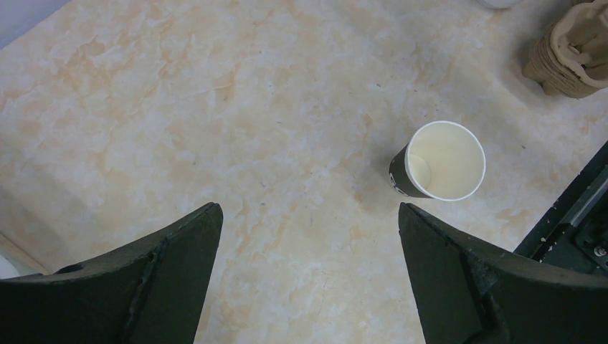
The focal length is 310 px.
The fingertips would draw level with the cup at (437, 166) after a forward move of 198 mm.
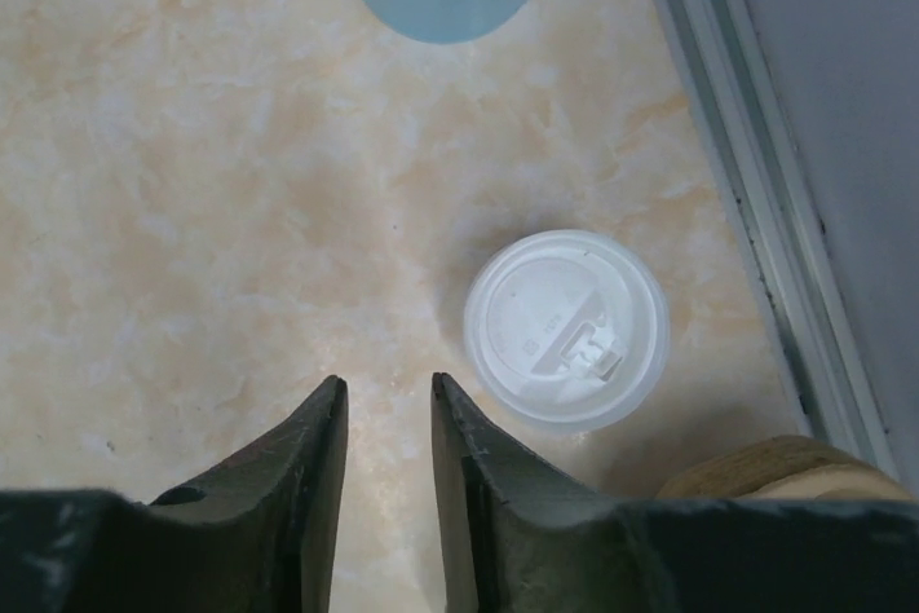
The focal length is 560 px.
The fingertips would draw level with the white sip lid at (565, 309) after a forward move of 92 mm.
